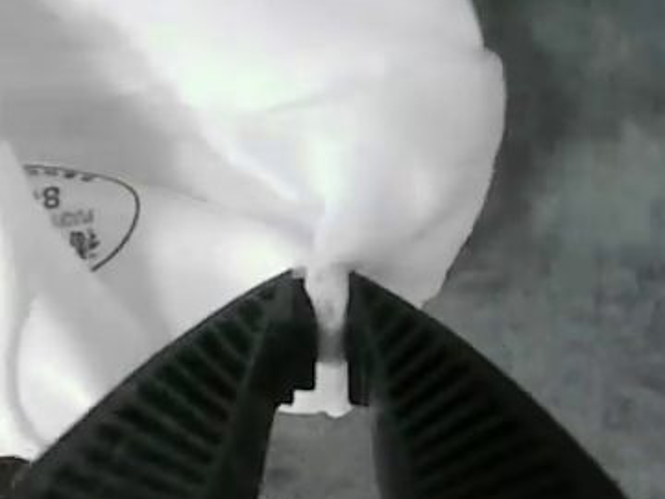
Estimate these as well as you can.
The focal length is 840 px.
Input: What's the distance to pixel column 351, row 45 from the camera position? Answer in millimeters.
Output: 115
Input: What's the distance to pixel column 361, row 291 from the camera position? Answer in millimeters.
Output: 123
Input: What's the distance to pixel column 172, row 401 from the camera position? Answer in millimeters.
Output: 103
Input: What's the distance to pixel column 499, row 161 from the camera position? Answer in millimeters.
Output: 137
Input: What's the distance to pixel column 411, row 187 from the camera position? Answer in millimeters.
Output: 124
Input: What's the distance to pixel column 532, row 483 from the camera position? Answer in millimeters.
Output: 90
